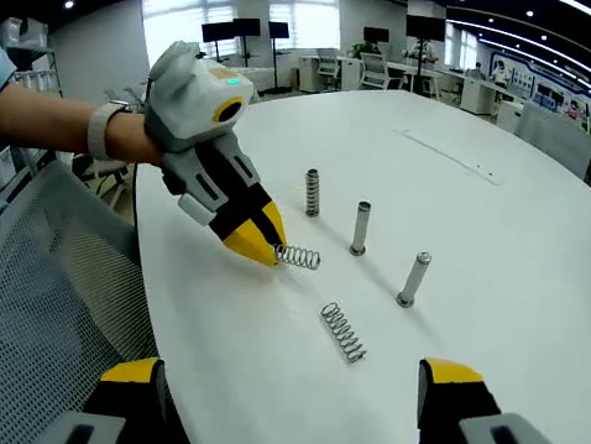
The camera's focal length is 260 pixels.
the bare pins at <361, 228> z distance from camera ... 10 inches.
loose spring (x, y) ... <343, 332>
